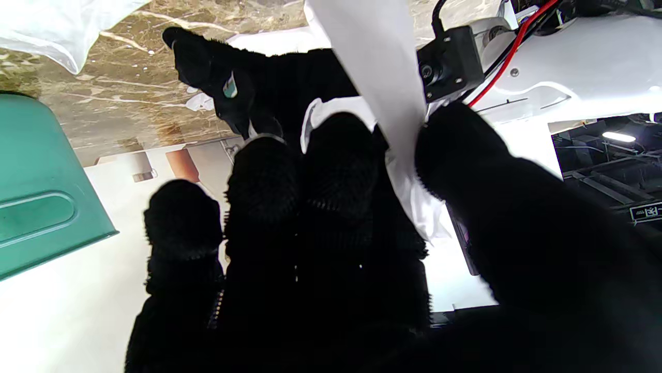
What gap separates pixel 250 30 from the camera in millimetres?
285

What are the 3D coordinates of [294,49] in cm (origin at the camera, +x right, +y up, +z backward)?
(-3.4, 16.9, -35.3)

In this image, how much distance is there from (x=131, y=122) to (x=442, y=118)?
46.7cm

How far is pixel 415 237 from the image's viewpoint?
10.0 cm

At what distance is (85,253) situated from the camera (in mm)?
551

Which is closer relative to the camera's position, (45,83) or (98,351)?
(45,83)

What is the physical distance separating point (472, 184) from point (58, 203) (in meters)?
0.301

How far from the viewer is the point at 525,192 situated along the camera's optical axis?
0.188ft

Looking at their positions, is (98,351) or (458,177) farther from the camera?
(98,351)

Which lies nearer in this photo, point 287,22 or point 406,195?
point 406,195

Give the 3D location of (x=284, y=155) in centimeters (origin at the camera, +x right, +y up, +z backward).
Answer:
(-1.0, 0.8, -7.7)

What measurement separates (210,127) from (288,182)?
0.604 m

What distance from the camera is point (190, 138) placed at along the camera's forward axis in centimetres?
65.5

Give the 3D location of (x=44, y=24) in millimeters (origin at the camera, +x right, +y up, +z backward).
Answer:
(-172, 100, -171)

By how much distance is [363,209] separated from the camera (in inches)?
3.13

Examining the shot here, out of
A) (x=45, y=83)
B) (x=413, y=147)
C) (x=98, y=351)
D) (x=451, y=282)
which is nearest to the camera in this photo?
(x=413, y=147)

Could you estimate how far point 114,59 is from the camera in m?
0.248

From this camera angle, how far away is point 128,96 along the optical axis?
0.329m

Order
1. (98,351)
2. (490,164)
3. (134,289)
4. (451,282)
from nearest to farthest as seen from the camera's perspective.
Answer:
(490,164) < (98,351) < (134,289) < (451,282)

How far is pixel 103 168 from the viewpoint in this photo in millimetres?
618

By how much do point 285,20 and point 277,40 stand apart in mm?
34

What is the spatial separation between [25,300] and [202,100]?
0.457 metres

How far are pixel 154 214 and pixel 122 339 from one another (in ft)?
2.152
